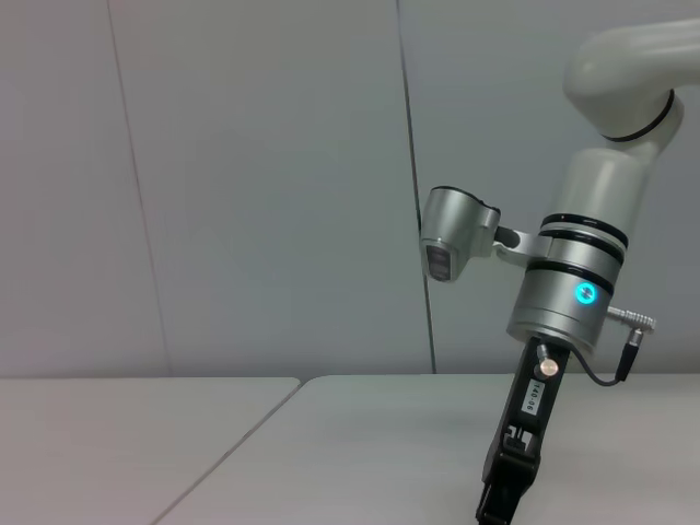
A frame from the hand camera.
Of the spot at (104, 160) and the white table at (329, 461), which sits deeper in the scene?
The farther one is the spot at (104, 160).

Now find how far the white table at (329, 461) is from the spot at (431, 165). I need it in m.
0.353 metres or so.

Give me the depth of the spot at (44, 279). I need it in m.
Somewhere near 0.952 metres.

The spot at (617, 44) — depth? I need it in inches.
17.4 inches.

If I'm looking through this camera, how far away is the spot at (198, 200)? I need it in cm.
86.0 centimetres or so.

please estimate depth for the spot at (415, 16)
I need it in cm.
I'd say 73.6 centimetres.

